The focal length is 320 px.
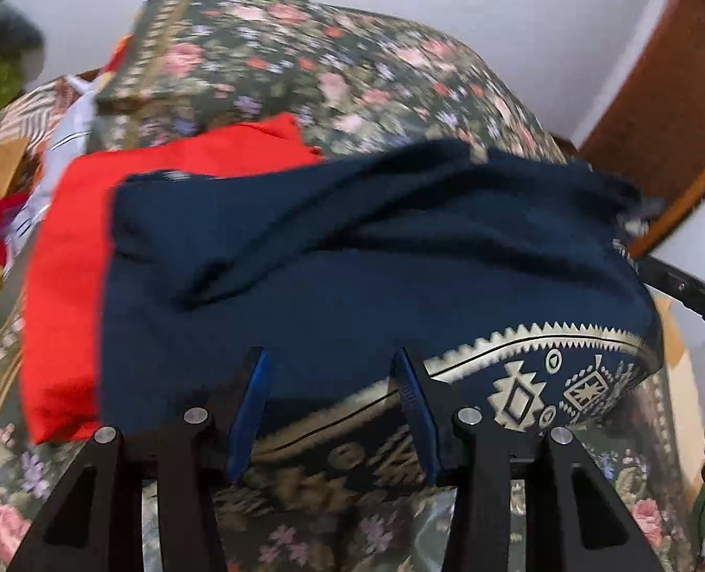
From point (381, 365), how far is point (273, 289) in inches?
2.19

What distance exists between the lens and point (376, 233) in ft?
0.505

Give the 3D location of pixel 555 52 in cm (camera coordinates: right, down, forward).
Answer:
(110.0, -121.3, 109.4)

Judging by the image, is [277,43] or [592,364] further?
[277,43]

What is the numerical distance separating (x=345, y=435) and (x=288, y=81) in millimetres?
363

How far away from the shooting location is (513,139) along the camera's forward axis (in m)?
0.383

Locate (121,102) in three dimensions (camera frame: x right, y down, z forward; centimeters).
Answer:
(-24.1, -19.4, 23.1)

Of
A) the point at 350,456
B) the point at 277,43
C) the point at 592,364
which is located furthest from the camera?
the point at 277,43

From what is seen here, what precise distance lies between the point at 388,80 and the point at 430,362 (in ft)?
1.314

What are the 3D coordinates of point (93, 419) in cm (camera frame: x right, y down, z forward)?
(-15.3, 8.2, 13.2)

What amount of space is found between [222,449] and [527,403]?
0.448ft

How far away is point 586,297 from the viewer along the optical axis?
15.8cm

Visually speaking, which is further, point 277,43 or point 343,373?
point 277,43

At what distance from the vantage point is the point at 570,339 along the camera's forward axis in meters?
0.143

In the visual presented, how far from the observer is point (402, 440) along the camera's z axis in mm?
123

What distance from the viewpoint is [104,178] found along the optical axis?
0.185m

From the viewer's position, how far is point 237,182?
0.142 metres

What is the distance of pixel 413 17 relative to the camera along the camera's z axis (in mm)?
953

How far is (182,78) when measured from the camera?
0.825 feet

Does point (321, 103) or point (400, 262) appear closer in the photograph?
point (400, 262)

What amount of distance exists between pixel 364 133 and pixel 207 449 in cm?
35.9

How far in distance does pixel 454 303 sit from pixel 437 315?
0.012m

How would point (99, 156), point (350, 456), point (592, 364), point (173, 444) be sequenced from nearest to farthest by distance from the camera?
point (173, 444) < point (350, 456) < point (592, 364) < point (99, 156)
